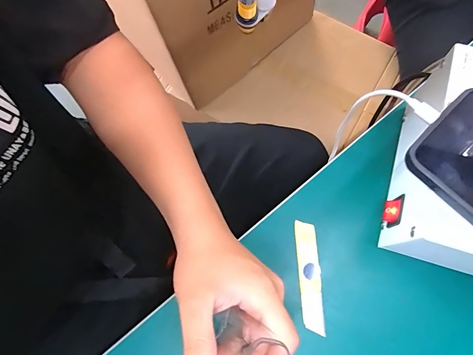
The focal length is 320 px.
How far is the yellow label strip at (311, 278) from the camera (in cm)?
29.9
